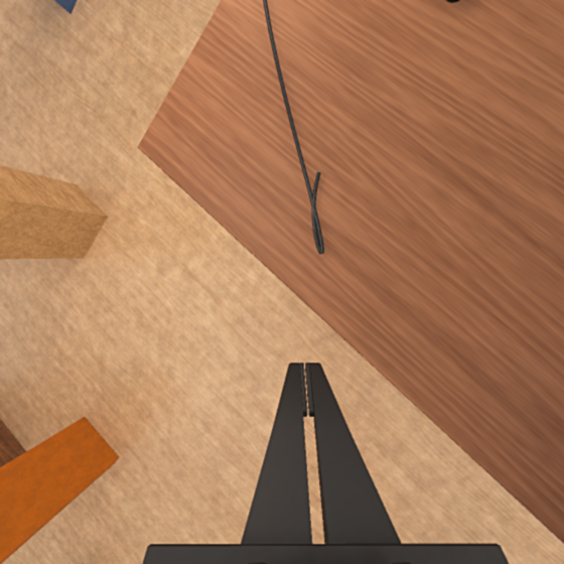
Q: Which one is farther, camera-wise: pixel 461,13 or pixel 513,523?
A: I'd go with pixel 513,523.
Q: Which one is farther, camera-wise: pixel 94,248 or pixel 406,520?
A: I'd go with pixel 94,248.
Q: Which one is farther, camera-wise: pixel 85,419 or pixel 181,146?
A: I'd go with pixel 85,419.
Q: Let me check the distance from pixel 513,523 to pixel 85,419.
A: ~2.47m
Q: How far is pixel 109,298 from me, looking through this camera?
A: About 1.60m from the camera.
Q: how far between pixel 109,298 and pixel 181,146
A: Close to 1.57m.
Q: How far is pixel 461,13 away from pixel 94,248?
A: Somewhere around 1.90m.
